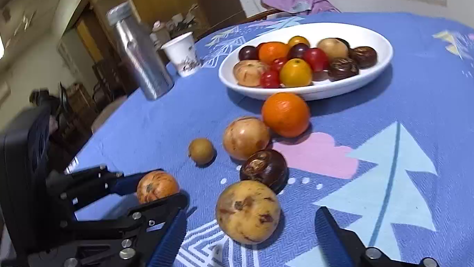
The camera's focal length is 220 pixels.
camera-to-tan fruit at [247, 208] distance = 5.2 inches
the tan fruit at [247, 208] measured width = 1.7 inches
